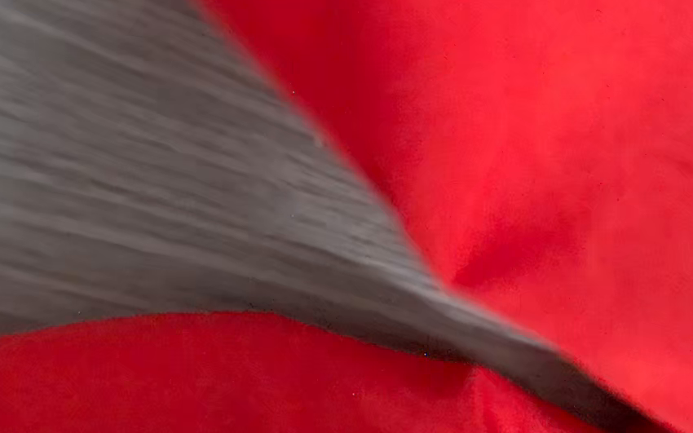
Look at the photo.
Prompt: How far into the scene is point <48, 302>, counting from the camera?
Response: About 8.5 centimetres

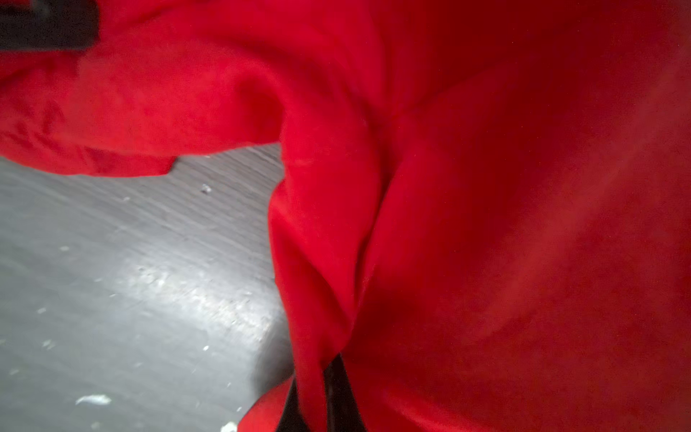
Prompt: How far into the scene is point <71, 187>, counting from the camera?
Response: About 11.8 centimetres

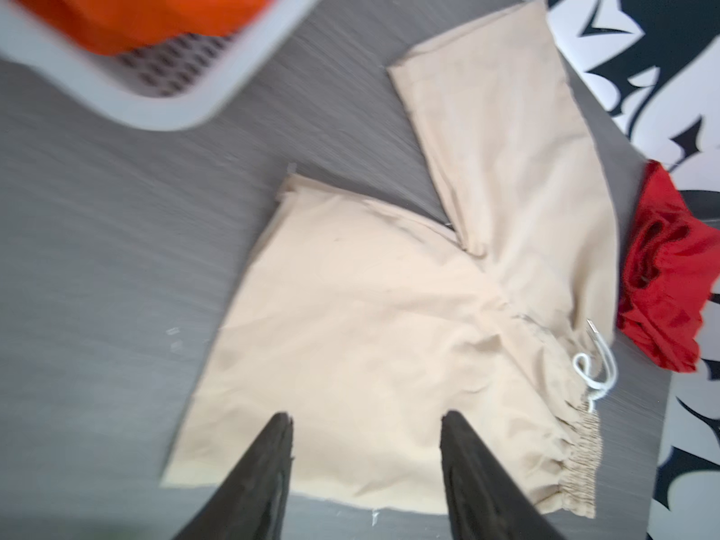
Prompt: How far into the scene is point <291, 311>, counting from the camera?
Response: About 27.8 centimetres

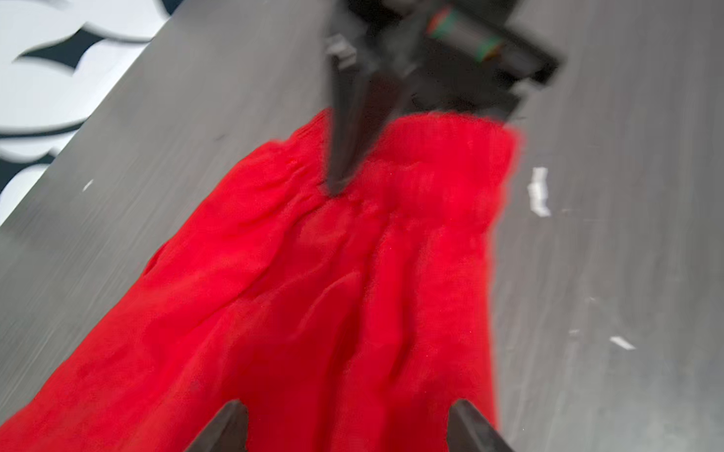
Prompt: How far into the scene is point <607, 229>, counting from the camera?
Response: About 20.3 centimetres

